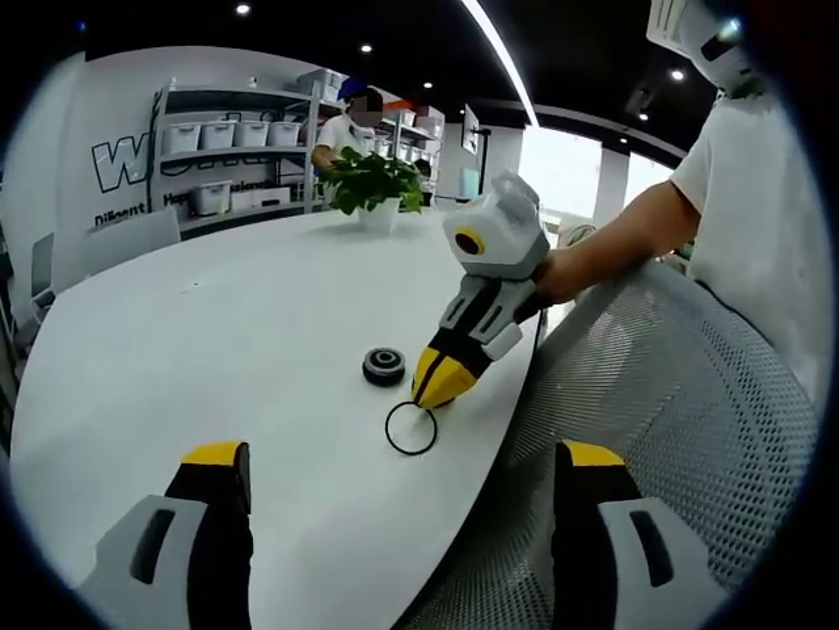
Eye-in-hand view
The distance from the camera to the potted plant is 81.6 centimetres.
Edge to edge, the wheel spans 4.3 centimetres.
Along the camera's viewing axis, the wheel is 27.1 centimetres out.
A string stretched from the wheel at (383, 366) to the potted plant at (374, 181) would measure 74.3 centimetres.
